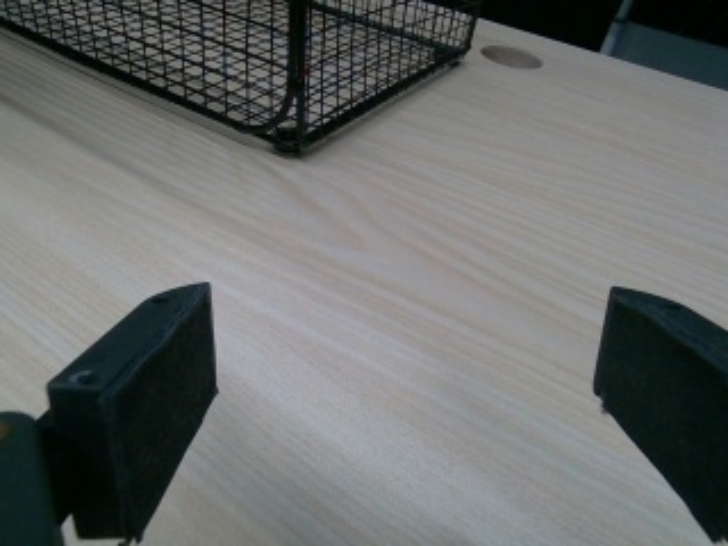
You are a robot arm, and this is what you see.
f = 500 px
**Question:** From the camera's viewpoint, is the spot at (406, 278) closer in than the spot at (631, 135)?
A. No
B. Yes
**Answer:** B

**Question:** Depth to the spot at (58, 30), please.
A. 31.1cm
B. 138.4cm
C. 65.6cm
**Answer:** A

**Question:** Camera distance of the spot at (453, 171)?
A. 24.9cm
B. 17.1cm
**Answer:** A

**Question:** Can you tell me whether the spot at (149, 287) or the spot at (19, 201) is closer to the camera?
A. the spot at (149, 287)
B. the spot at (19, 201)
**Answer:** A

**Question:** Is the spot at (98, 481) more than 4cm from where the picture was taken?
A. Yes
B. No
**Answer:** A

